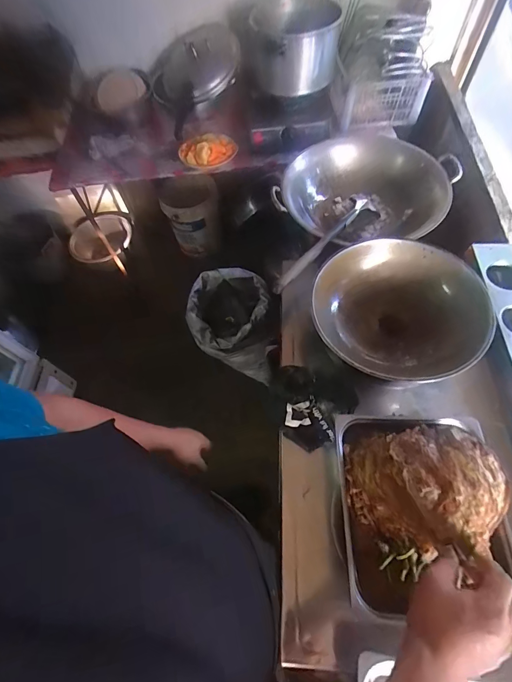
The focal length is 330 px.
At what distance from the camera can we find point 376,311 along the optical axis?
2.655 ft

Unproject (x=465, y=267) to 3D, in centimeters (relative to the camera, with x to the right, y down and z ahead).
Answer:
(44.1, -15.3, 72.4)

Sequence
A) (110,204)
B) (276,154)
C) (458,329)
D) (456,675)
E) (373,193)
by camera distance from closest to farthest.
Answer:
(456,675) < (458,329) < (373,193) < (276,154) < (110,204)

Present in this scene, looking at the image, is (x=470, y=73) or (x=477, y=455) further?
(x=470, y=73)

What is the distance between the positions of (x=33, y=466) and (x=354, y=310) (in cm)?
75.3

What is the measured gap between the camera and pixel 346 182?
111.4 cm

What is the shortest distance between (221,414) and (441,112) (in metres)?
1.51

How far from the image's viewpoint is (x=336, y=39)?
1114 mm

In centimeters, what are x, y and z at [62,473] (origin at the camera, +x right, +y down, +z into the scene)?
(-13.7, 9.4, 22.3)

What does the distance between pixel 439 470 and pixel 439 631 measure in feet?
0.62

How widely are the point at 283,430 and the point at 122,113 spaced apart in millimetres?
1486

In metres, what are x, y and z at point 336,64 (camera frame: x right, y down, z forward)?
(0.276, -0.962, 1.202)

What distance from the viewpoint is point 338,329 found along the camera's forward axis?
709 mm

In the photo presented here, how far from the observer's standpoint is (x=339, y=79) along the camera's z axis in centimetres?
122.8

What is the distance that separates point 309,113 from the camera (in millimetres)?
1250

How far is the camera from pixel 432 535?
0.46 m

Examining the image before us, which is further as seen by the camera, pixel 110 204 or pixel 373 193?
pixel 110 204

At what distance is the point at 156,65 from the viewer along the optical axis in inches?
48.71

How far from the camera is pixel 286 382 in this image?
752 millimetres

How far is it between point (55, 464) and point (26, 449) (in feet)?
0.07

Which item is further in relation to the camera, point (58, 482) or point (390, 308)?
point (390, 308)

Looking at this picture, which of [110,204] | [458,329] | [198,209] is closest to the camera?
[458,329]

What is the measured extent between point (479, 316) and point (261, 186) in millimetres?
1227
